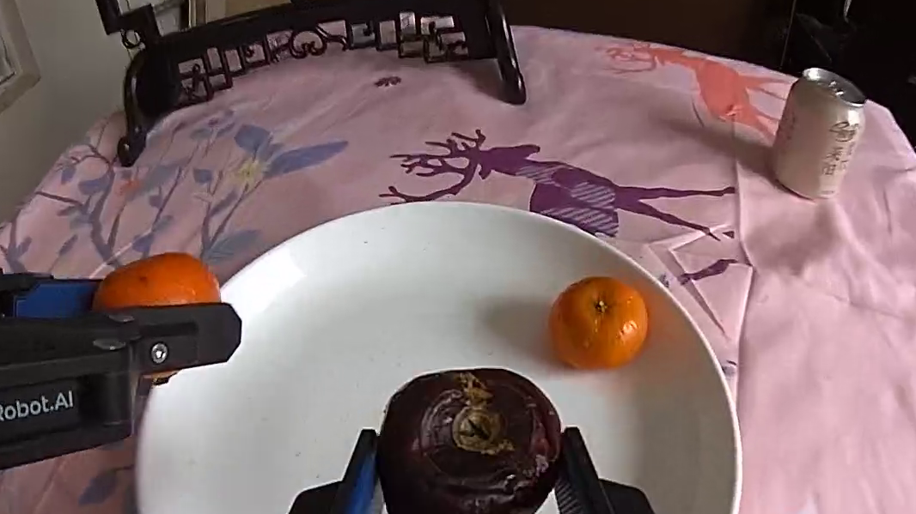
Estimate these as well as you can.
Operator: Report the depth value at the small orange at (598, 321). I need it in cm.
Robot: It's 22.3 cm away.
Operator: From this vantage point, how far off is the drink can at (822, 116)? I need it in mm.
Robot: Close to 294 mm.
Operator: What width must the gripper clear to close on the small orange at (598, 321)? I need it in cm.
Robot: Looks like 4.5 cm.
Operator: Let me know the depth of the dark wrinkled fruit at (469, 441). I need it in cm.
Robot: That's 10.9 cm.
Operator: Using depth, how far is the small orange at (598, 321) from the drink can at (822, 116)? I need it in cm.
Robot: I'd say 24.8 cm.
